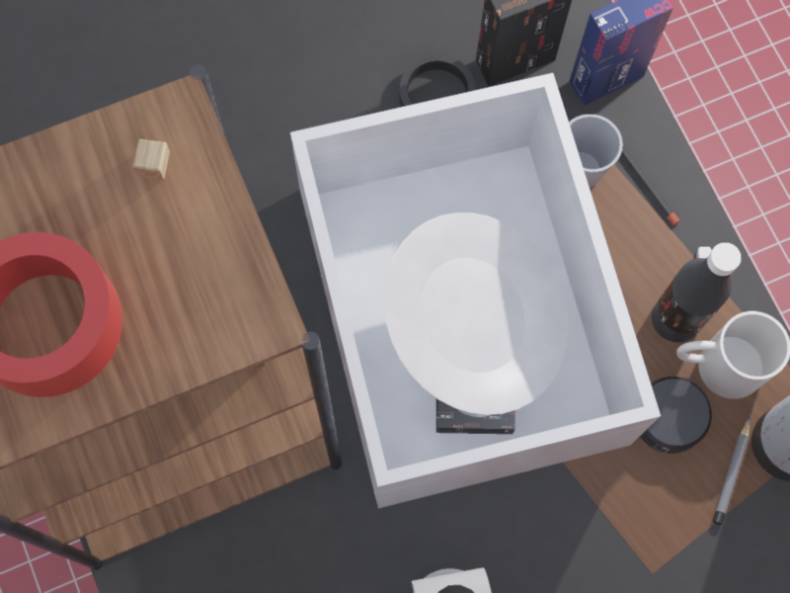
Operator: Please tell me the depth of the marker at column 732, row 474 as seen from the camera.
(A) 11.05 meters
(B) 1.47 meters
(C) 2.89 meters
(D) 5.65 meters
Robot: (B) 1.47 meters
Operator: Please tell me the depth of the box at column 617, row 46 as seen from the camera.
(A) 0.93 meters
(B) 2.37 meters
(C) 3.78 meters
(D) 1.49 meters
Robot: (D) 1.49 meters
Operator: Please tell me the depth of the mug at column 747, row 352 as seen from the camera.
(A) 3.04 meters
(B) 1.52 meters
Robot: (B) 1.52 meters
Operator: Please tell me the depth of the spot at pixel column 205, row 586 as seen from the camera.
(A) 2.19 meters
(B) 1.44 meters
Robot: (B) 1.44 meters
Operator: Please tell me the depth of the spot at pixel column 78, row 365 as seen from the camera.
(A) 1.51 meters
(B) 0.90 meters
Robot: (B) 0.90 meters
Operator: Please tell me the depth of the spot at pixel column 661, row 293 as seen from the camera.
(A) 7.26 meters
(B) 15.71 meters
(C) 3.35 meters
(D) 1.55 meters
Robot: (D) 1.55 meters
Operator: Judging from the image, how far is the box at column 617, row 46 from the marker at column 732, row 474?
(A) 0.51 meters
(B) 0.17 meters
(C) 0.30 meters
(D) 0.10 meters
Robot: (A) 0.51 meters
